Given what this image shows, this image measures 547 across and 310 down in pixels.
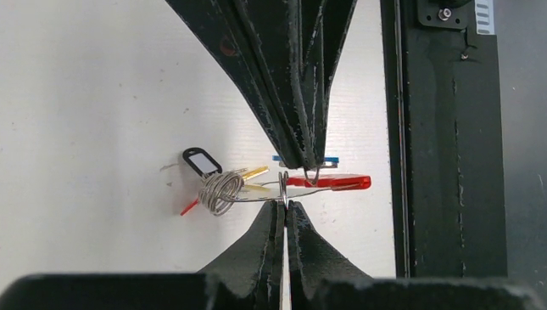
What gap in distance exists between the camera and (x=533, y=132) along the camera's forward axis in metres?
0.45

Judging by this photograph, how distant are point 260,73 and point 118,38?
0.29m

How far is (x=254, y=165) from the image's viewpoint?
1.207 feet

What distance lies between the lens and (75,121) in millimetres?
335

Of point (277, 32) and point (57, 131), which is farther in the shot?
point (57, 131)

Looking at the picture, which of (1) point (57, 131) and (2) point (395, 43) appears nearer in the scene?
(1) point (57, 131)

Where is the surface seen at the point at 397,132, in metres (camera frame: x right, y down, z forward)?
(0.142, -0.025, 0.417)

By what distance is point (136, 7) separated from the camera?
353 millimetres

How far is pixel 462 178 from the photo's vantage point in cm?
42.0

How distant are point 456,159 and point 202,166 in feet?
0.95

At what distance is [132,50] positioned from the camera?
1.148 ft

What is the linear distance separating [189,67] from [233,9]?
0.917 feet

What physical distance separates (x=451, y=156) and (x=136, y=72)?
35.1cm

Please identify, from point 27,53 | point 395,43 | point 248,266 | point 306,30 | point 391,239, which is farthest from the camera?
point 395,43

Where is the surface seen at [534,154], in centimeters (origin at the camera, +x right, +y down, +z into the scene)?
(33.2, -0.1, 44.8)

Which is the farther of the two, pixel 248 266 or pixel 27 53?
pixel 27 53

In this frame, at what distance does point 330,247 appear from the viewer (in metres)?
0.09

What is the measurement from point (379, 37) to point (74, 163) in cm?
33.4

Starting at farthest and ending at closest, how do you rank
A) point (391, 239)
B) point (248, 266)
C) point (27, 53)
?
point (391, 239), point (27, 53), point (248, 266)

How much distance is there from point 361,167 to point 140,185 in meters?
0.22

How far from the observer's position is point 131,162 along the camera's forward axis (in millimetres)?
343

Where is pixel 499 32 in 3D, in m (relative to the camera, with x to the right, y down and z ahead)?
(0.282, -0.152, 0.446)

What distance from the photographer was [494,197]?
0.43 meters
